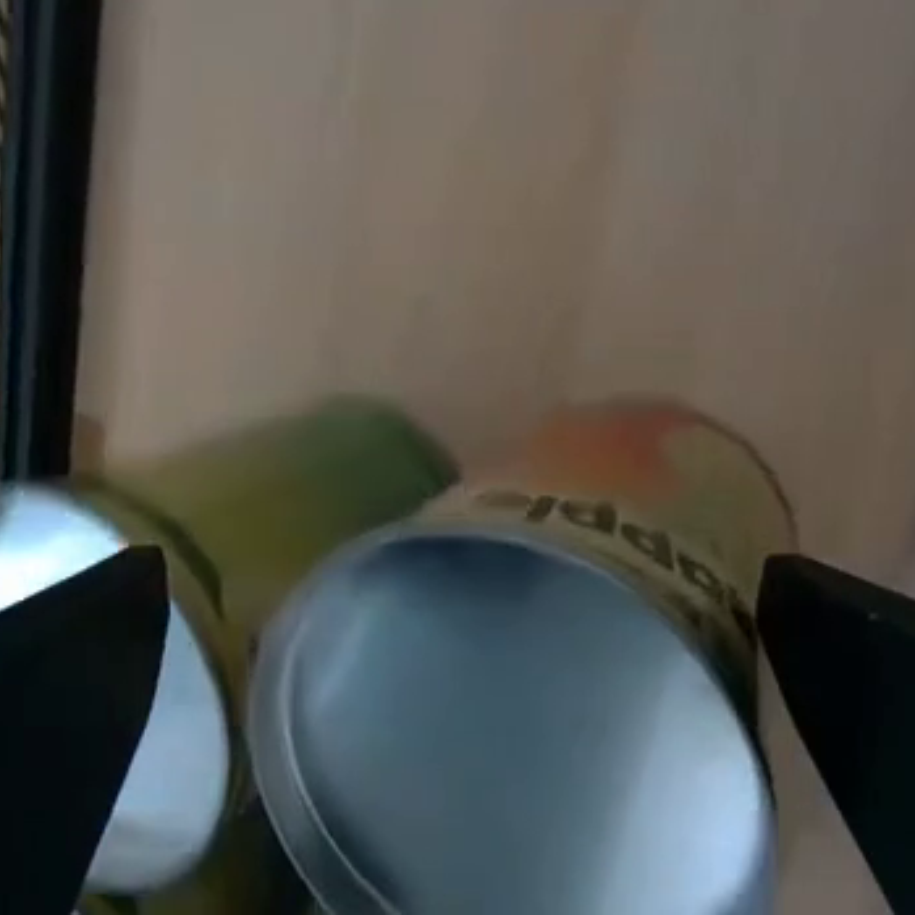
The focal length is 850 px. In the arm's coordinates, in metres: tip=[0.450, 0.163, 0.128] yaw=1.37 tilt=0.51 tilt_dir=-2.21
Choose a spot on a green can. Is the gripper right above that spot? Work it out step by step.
Green can: at (176, 753)
Where the gripper would land: (486, 599)
Error right in the picture ≈ -0.041 m
Error up in the picture ≈ -0.025 m
Picture right, in the arm's axes = (cos(yaw), sin(yaw)) = (cos(1.37), sin(1.37)) = (0.199, 0.980)
Picture up, in the arm's axes = (-sin(yaw), cos(yaw)) = (-0.980, 0.199)
Move = error right × picture right + error up × picture up = -0.041 × (0.199, 0.980) + (-0.025) × (-0.980, 0.199) = (0.016, -0.045) m
New position = tip + move = (0.450, 0.163) + (0.016, -0.045) = (0.466, 0.118) m
Distance to move = √(0.016² + (-0.045)²) = 0.048 m
Lined up (within 0.02 m)? 0.048 ≥ 0.02, so no
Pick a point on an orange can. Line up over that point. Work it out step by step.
Orange can: at (509, 732)
Where the gripper would land: (486, 599)
Error right in the picture ≈ 0.006 m
Error up in the picture ≈ -0.014 m
Picture right, in the arm's axes = (cos(yaw), sin(yaw)) = (cos(1.37), sin(1.37)) = (0.199, 0.980)
Picture up, in the arm's axes = (-sin(yaw), cos(yaw)) = (-0.980, 0.199)
Move = error right × picture right + error up × picture up = 0.006 × (0.199, 0.980) + (-0.014) × (-0.980, 0.199) = (0.015, 0.003) m
New position = tip + move = (0.450, 0.163) + (0.015, 0.003) = (0.465, 0.166) m
Distance to move = √(0.015² + 0.003²) = 0.015 m
Already lined up (within 0.02 m)? 0.015 < 0.02, so yes
